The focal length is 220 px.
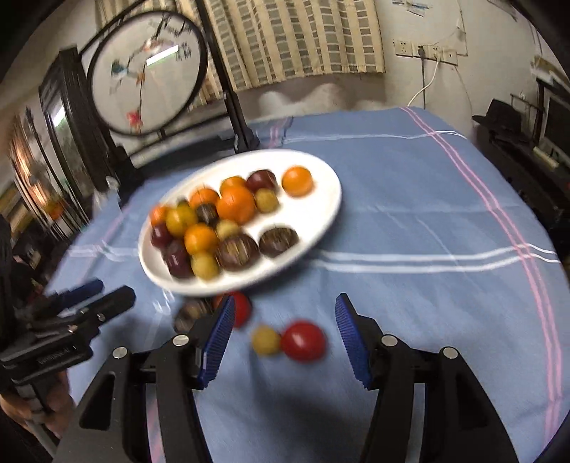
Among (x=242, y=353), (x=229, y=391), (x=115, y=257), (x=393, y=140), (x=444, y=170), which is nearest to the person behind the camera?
(x=229, y=391)

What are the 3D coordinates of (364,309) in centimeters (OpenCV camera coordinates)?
(6.1, 5.3, 15.9)

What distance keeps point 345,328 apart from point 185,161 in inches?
18.01

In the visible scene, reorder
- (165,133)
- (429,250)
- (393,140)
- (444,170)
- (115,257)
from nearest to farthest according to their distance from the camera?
1. (429,250)
2. (444,170)
3. (115,257)
4. (393,140)
5. (165,133)

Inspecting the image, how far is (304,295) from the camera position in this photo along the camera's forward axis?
18.0cm

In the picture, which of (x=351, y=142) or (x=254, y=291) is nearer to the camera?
(x=254, y=291)

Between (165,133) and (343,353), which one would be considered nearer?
(343,353)

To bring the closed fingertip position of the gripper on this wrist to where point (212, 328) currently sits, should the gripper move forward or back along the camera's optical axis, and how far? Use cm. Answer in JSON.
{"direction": "back", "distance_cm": 4.5}

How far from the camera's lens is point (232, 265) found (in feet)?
0.63

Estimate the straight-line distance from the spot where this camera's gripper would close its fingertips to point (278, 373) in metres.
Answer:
0.06

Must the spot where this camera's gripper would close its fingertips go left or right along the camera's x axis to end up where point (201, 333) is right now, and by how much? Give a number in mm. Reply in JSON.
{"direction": "left", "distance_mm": 36}

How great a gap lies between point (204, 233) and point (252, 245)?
53 mm

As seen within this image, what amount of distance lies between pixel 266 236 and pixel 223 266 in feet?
0.16

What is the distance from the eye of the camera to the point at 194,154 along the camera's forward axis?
405 millimetres

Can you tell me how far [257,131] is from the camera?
491 millimetres

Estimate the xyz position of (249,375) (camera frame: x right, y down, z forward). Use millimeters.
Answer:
(-27, 99, 140)

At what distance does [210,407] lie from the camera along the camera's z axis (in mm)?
124

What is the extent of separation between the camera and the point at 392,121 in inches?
16.25

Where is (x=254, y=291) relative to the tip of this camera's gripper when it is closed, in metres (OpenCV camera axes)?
(-0.029, 0.008, 0.064)

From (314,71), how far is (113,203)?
915mm

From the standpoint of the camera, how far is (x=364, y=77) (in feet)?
2.42

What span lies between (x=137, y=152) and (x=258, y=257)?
453 millimetres

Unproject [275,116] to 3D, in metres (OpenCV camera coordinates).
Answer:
(-0.051, -0.619, 0.951)

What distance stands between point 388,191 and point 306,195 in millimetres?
105

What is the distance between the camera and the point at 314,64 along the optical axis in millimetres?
709

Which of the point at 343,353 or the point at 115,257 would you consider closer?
the point at 343,353

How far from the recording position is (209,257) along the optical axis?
0.639 feet
